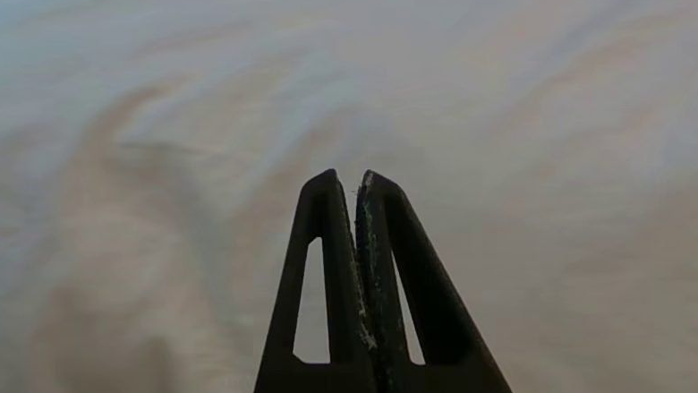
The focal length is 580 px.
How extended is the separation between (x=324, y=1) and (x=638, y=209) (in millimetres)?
238

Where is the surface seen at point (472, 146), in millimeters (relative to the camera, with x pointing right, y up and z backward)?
(68, 28, -330)

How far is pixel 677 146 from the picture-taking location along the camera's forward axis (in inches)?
13.05

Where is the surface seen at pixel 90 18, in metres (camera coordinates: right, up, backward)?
(-0.176, 0.122, -0.389)

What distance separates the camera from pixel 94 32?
380 mm

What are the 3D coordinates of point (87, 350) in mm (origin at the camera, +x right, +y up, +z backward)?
(-158, -93, -340)

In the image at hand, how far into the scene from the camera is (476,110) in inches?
13.35

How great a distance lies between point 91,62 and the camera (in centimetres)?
36.5

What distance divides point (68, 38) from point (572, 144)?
322 mm

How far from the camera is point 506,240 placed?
317mm

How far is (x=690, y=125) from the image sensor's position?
1.110 feet

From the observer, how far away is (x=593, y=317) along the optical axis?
317 millimetres

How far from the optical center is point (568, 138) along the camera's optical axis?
33.1 centimetres

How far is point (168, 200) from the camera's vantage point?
34.3 cm

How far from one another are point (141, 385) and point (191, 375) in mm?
34

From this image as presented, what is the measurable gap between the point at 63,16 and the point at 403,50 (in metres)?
0.234

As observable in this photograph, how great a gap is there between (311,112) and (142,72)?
112 mm

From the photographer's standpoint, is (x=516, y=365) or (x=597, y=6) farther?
(x=597, y=6)

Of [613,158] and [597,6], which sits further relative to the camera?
[597,6]

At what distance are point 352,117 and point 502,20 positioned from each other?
0.129 m
